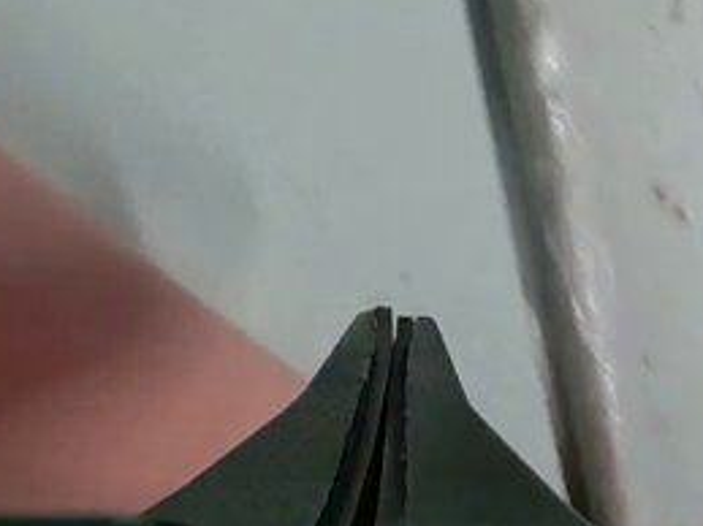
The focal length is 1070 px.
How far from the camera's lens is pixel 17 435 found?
158mm

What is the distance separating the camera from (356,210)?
0.649 feet

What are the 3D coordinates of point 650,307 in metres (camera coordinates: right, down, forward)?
(0.074, 0.011, 0.260)

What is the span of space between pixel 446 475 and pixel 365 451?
0.033ft

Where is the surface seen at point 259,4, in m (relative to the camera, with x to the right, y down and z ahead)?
(-0.015, -0.043, 0.177)

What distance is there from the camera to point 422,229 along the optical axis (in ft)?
0.688

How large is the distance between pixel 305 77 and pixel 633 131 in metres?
0.095

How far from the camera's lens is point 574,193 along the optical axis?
0.768 feet

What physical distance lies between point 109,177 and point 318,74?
44 millimetres

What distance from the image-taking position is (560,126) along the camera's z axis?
22.7cm

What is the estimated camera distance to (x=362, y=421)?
0.336 ft

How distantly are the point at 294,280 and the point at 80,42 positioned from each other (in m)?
0.057

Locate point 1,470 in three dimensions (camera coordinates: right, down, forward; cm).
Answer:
(-5.0, 2.9, 15.7)

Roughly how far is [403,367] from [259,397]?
0.072 metres

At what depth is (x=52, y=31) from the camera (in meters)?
0.153

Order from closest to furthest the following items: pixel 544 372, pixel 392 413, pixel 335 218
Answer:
1. pixel 392 413
2. pixel 335 218
3. pixel 544 372

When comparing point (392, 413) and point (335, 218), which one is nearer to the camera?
point (392, 413)

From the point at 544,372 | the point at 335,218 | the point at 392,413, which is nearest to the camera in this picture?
the point at 392,413

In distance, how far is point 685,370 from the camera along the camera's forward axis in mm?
275

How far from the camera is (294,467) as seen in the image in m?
0.092

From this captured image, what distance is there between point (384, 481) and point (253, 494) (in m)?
0.011
